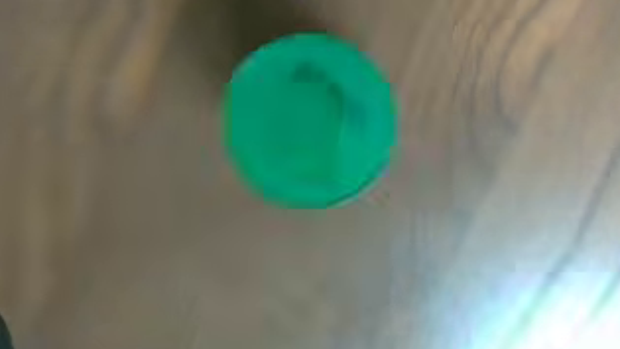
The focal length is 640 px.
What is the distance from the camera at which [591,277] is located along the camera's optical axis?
316 mm

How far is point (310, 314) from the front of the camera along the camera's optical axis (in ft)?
1.08

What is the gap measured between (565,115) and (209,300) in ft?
0.65

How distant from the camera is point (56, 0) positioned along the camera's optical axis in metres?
0.32

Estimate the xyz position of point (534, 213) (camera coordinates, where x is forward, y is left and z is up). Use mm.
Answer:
(314, -110, -19)

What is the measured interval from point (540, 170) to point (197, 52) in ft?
0.59

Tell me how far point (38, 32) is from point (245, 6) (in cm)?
10.7

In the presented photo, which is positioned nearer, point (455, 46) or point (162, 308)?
point (455, 46)

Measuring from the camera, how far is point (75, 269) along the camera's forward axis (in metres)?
0.33

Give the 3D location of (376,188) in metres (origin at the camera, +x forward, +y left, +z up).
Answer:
(0.318, -0.033, -0.006)

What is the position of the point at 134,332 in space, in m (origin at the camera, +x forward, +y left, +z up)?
(0.335, 0.089, -0.080)

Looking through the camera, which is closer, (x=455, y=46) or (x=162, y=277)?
(x=455, y=46)

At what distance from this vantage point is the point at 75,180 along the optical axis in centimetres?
32.8

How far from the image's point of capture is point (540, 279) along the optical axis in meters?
0.32

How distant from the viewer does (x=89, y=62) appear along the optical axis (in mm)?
321

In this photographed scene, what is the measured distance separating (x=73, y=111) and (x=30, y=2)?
59 mm

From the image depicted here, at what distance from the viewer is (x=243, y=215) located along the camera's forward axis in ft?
1.06

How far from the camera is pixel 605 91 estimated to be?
1.003ft

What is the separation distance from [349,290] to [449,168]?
0.08 m

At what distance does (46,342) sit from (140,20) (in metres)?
0.17
